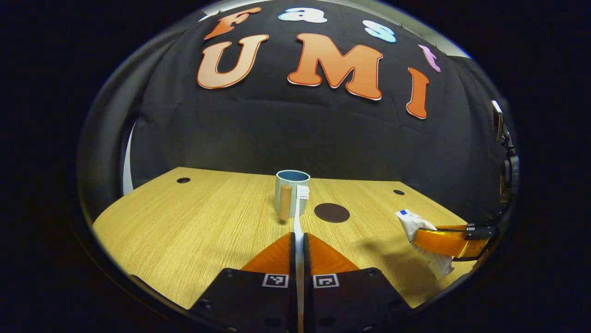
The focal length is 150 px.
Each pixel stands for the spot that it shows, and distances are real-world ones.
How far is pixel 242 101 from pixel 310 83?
273 mm

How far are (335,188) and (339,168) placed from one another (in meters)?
0.122

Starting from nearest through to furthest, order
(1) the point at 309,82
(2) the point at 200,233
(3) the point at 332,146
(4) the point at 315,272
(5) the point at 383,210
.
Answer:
1. (4) the point at 315,272
2. (2) the point at 200,233
3. (5) the point at 383,210
4. (1) the point at 309,82
5. (3) the point at 332,146

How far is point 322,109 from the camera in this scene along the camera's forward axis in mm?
507

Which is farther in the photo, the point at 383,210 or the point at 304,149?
the point at 304,149

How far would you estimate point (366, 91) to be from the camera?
1.502ft

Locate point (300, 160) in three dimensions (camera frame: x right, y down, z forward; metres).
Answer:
(0.021, -0.037, 0.599)

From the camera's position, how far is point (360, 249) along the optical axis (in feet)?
0.735

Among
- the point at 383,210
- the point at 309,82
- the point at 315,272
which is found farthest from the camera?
the point at 309,82

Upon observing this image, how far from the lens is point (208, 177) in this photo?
529 millimetres

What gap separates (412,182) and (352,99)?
629 millimetres

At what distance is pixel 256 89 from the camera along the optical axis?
472 mm

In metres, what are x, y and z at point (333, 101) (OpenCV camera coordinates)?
(0.145, -0.288, 0.492)

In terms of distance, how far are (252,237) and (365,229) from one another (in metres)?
0.251

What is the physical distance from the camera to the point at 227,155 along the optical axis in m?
0.585

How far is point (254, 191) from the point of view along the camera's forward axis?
46.4cm

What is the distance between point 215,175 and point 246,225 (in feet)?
1.212

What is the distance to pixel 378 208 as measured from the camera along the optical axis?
381 millimetres

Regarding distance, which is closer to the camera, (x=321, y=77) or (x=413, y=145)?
(x=321, y=77)

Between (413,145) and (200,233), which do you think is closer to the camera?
(200,233)

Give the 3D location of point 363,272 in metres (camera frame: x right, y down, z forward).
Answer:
(0.043, 0.073, 0.063)

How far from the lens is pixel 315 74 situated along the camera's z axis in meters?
0.440

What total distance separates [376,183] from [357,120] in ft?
1.116
